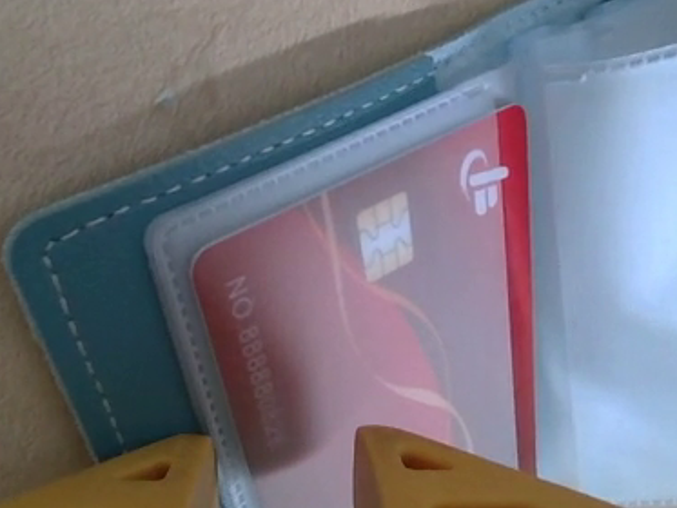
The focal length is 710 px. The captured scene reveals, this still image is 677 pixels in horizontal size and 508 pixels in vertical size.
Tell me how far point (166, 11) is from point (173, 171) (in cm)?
1.8

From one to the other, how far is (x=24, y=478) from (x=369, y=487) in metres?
0.042

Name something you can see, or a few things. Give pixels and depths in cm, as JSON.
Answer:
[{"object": "teal card holder", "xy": [91, 318], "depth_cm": 8.0}, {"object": "red credit card", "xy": [372, 318], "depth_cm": 10.4}]

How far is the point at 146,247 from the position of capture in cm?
8.1

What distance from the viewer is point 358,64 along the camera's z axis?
0.311 ft

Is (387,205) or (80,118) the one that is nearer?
(80,118)

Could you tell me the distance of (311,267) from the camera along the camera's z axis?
94 mm

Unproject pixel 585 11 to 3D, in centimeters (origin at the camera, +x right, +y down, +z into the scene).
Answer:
(4.1, -4.0, 11.8)

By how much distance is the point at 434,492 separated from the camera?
0.076 metres

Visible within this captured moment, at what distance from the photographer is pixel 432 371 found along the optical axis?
11.7 cm

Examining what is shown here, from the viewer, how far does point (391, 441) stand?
88 mm

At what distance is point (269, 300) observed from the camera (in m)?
0.092

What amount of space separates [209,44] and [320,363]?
0.046 meters

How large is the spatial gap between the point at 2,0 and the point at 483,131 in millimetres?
69

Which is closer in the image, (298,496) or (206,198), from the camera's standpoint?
(206,198)

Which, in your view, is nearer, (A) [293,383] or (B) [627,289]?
(A) [293,383]

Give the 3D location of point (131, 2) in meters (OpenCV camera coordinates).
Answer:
(-0.022, -0.027, 0.073)

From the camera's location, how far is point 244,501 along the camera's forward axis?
101 mm
